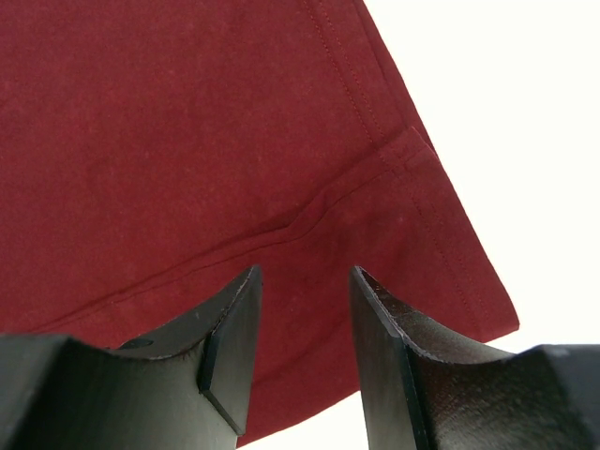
Would the gripper have to move left or right to meet the maroon cloth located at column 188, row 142?
Left.
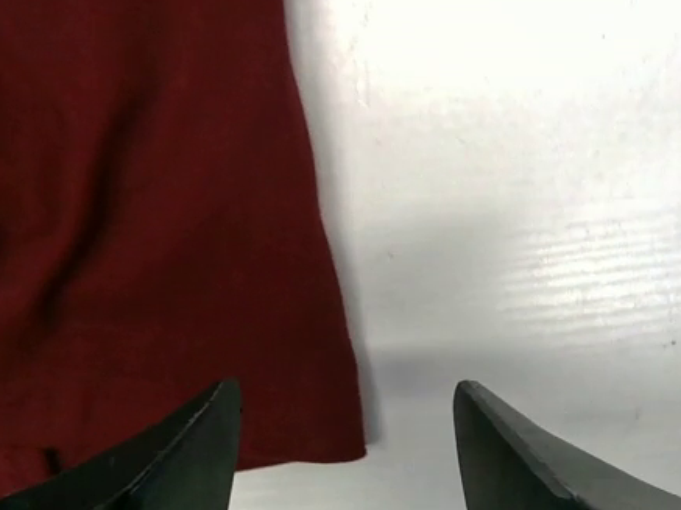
Would the gripper have to move left or right to meet the maroon cloth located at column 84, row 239?
Left.
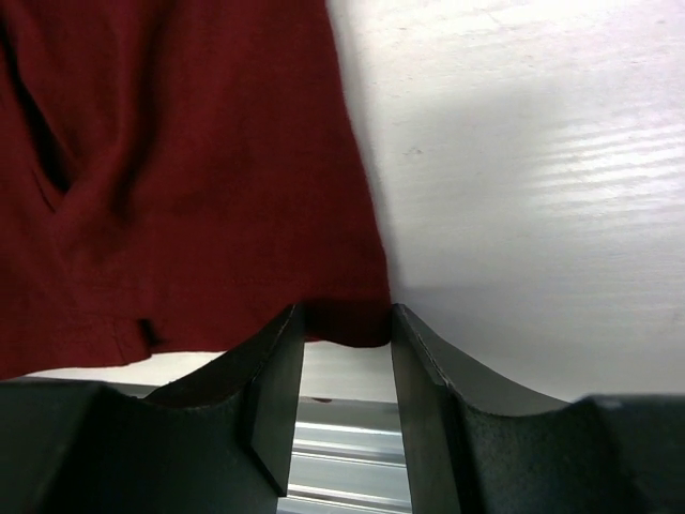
Would the gripper have to move left or right to meet the maroon cloth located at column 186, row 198?
Left.
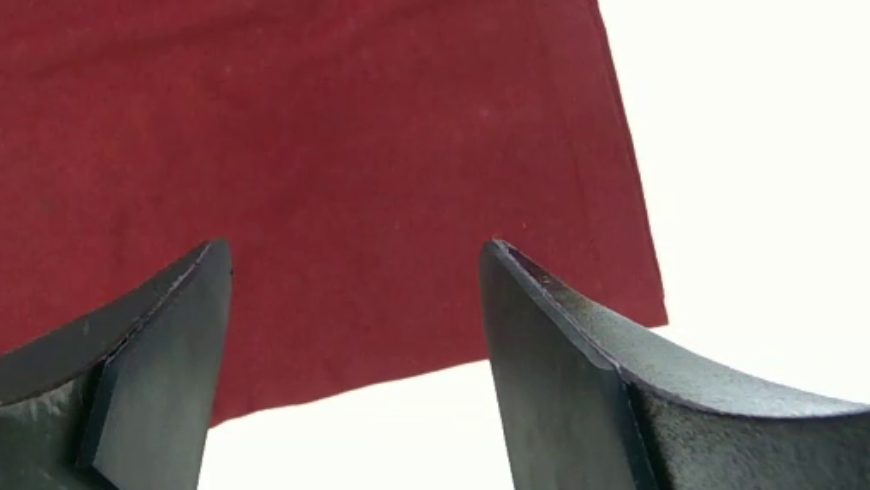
Would the gripper have to move left or right to meet the maroon cloth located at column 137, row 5?
Left.
